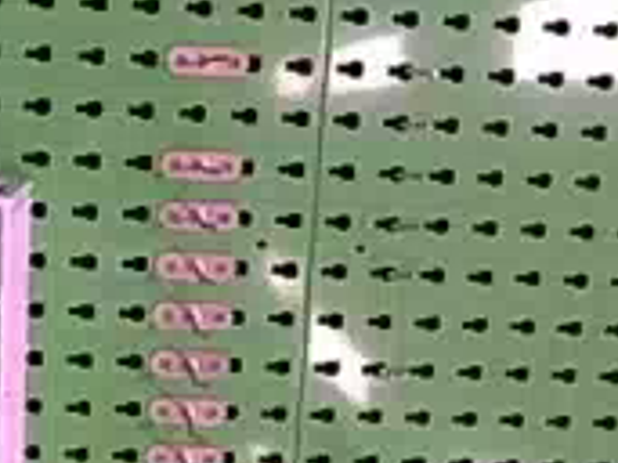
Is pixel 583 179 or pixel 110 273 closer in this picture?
pixel 110 273

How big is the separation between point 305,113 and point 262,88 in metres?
0.056

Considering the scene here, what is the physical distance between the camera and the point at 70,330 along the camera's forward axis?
0.747 meters

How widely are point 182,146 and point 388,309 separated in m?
0.265

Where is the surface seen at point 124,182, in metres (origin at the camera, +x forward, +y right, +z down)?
(0.737, -0.177, -0.047)

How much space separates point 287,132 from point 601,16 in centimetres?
32.4

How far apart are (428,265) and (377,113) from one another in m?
0.161

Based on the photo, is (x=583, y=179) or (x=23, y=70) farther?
(x=583, y=179)

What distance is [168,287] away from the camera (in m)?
0.763

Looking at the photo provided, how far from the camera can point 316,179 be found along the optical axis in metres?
0.782

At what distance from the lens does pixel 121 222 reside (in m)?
0.742

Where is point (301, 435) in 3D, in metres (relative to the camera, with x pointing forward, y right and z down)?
(0.823, -0.011, 0.209)

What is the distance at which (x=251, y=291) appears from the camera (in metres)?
0.785

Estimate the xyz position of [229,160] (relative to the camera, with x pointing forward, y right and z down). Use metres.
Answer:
(0.758, -0.078, -0.068)

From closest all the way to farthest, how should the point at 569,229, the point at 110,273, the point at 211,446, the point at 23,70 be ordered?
the point at 23,70, the point at 110,273, the point at 211,446, the point at 569,229

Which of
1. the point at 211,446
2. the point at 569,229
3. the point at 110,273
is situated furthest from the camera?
the point at 569,229

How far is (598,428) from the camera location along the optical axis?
0.903 m

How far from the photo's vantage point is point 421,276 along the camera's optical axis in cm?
82.9

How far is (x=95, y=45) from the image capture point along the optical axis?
0.708 m

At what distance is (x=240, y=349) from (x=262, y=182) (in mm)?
168

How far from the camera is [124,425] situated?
775 millimetres

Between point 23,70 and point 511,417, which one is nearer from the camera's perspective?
point 23,70

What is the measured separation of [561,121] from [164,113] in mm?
391
